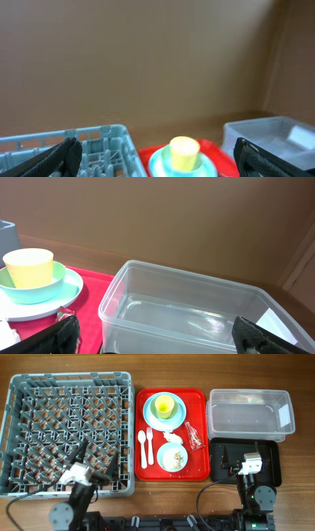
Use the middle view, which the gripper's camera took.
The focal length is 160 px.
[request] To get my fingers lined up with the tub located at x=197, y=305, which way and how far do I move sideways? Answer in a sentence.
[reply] The lateral shift required before the jaws line up with the tub located at x=197, y=305 is 9.8 centimeters right.
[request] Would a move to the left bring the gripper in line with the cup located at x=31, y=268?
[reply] Yes.
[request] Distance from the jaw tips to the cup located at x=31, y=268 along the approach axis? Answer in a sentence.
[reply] Along the tool axis, the cup located at x=31, y=268 sits beyond the tool tip by 18.6 centimeters.
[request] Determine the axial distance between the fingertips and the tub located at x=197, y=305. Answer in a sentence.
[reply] The tub located at x=197, y=305 lies ahead of the gripper tips, along the gripper axis, by 24.0 centimeters.
